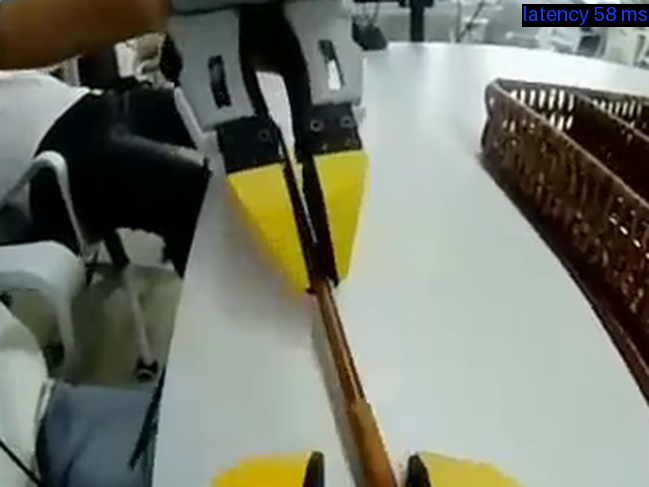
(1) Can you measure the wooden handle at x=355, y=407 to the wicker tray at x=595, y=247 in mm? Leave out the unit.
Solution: 135
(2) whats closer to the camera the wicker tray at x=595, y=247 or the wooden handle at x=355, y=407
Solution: wooden handle
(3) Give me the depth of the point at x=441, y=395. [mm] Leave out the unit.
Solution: 138
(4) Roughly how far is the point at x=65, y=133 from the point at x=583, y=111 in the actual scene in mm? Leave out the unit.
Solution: 925
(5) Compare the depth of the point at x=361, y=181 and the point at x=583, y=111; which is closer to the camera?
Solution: point at x=361, y=181
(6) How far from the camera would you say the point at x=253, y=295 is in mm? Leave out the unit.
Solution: 187
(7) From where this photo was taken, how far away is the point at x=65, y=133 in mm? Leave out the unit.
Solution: 777
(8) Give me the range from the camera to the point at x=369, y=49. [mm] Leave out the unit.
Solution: 634
